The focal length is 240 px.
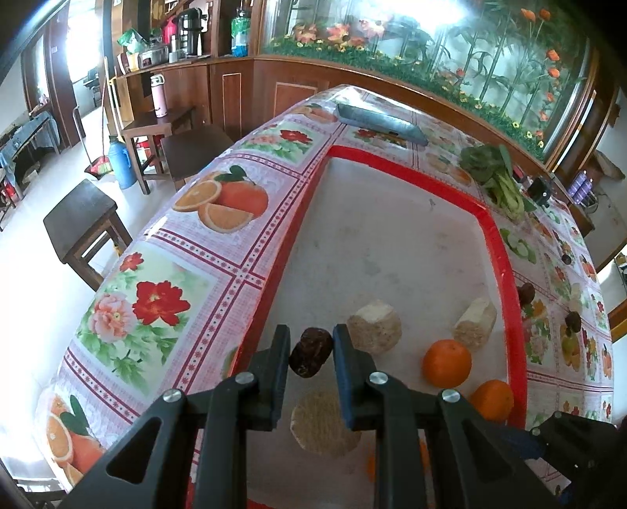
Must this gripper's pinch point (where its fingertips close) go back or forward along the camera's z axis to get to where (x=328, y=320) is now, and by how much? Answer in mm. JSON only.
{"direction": "forward", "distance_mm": 23}

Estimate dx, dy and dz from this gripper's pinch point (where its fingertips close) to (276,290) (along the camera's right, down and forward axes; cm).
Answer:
(-2.1, -2.2, 1.6)

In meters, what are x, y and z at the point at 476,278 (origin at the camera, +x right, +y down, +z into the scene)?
(0.163, 0.009, 0.196)

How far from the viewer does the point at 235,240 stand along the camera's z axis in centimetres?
17.3

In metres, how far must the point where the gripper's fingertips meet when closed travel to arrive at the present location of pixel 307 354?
0.020

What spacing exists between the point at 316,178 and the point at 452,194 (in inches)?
6.21

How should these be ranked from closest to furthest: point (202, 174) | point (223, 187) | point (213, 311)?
point (213, 311), point (223, 187), point (202, 174)

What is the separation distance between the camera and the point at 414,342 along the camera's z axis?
0.499ft

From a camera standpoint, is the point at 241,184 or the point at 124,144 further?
the point at 124,144

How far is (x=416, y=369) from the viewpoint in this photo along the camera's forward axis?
0.141m

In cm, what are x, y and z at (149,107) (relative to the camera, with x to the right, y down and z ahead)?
(-116.5, -117.6, 114.9)

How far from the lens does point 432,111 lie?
0.881 meters

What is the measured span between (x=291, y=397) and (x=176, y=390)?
74 mm

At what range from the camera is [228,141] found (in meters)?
0.777

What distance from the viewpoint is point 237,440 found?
51 millimetres

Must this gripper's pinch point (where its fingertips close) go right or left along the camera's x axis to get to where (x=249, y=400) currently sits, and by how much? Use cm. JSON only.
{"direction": "left", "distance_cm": 2.1}

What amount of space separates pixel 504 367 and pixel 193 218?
289 mm

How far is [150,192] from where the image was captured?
120.9 cm

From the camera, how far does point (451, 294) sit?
0.592 ft

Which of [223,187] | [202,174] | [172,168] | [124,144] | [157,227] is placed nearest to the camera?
[157,227]

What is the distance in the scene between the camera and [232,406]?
0.063m

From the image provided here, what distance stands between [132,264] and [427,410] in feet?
0.643

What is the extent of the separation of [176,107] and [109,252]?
89.6 centimetres

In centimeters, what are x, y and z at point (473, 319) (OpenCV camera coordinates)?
(11.8, 3.6, 14.3)

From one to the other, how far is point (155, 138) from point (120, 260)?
1436mm

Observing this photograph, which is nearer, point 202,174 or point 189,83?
point 202,174
